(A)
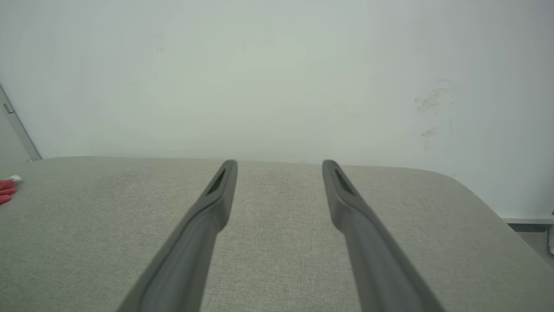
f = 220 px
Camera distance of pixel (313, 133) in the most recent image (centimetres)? 64.1 cm.
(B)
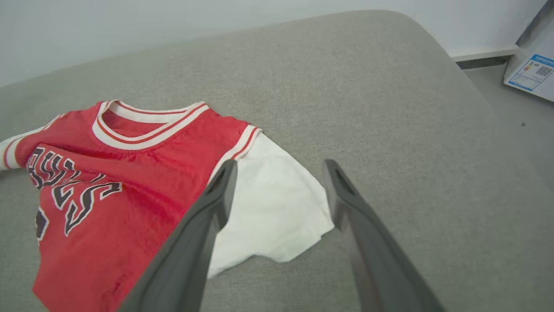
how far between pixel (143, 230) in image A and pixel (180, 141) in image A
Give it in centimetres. 43.7 cm.
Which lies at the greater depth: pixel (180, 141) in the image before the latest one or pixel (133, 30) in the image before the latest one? Pixel (180, 141) in the image before the latest one.
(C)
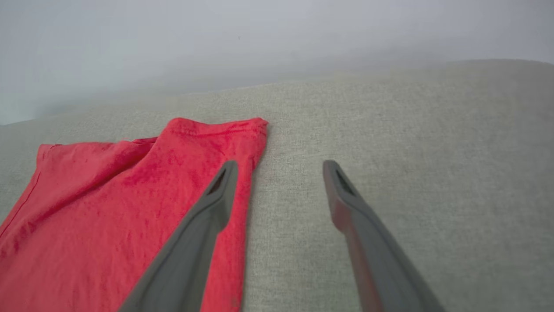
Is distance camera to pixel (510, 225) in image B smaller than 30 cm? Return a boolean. True
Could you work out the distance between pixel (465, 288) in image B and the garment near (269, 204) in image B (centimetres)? 17.5 cm.
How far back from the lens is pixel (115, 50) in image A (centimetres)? 58.9 cm.
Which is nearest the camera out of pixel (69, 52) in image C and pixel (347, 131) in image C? Pixel (347, 131) in image C.
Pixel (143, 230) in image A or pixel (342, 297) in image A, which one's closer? Pixel (342, 297) in image A.
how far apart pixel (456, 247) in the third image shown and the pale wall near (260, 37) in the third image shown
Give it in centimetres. 38.4 cm.
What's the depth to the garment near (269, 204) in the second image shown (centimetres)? 20.7 cm.
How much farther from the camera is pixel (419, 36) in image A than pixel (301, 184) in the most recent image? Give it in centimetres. 30.3 cm.
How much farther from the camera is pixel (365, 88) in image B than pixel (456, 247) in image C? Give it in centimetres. 11.6 cm.
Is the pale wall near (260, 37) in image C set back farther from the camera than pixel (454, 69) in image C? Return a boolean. True
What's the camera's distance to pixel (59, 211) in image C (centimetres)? 23.3 cm.
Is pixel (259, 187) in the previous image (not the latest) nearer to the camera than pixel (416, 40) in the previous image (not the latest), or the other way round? Pixel (259, 187) in the previous image (not the latest).
